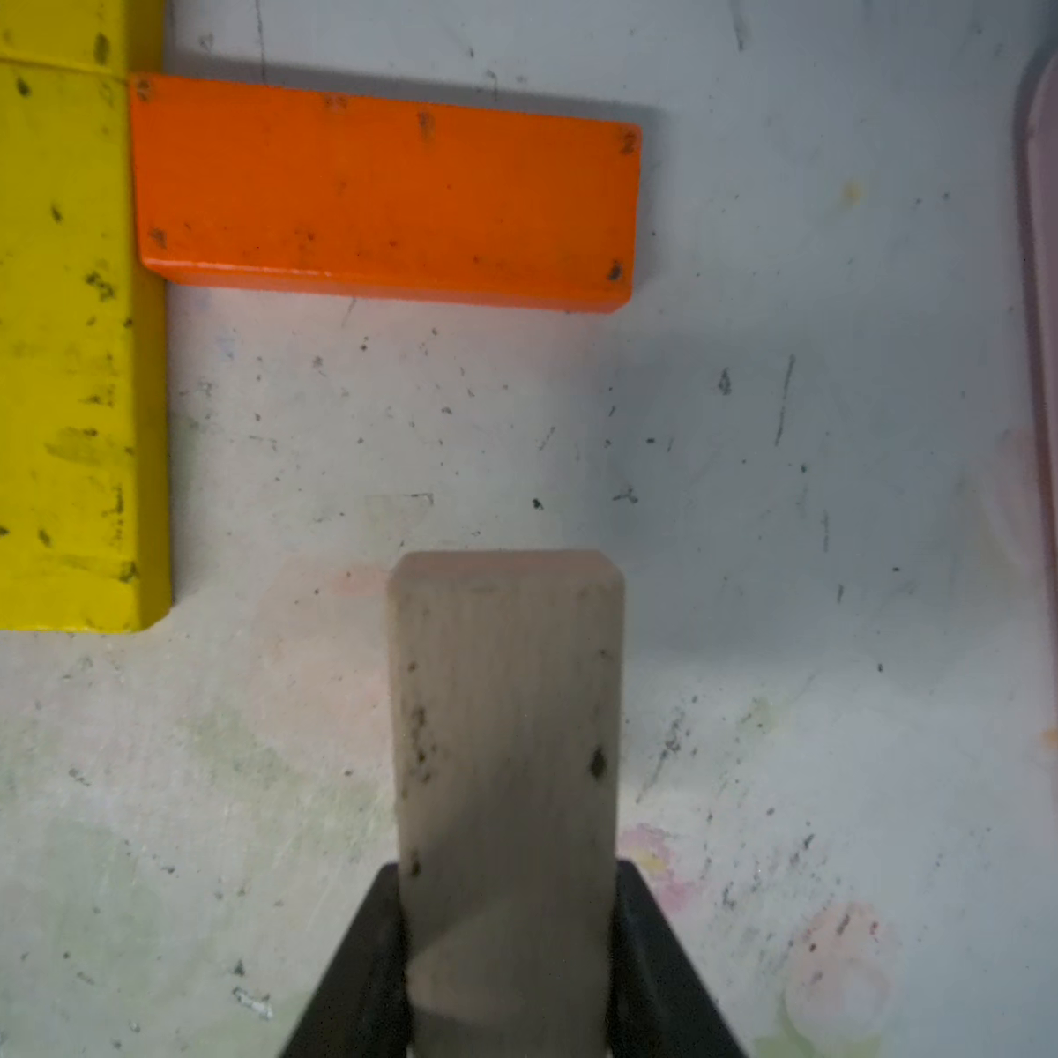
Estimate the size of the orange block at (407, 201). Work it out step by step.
Actual size ≈ 8.9 cm
Opposite edges: (134, 176), (635, 223)
Apparent size = √((635 − 134)² + (223 − 176)²) = 503 px
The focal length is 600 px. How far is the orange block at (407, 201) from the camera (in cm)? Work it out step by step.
Depth = focal length × actual size ÷ apparent size = 600 × 8.9 ÷ 503 = 10.6 cm
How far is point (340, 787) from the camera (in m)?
0.138
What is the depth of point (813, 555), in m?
0.141
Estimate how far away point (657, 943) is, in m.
0.074
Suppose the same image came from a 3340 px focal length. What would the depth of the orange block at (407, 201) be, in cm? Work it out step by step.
Depth = focal length × actual size ÷ apparent size = 3340 × 8.9 ÷ 503 = 59.1 cm
